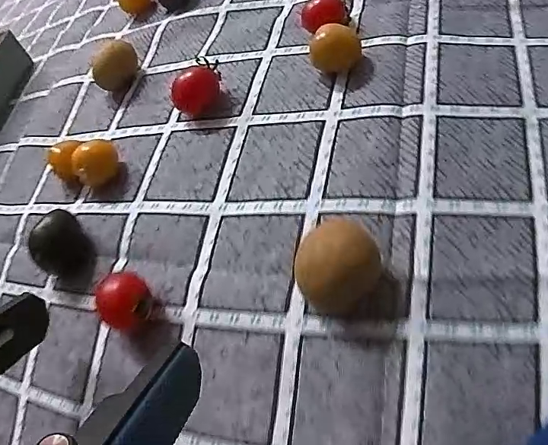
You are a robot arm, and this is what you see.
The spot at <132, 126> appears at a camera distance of 22.4 cm.
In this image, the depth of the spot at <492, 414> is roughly 11.1 cm.
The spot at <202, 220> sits 17.9 cm from the camera.
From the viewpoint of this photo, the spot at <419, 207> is 14.9 cm away.
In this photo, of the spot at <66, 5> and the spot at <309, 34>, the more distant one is the spot at <66, 5>.
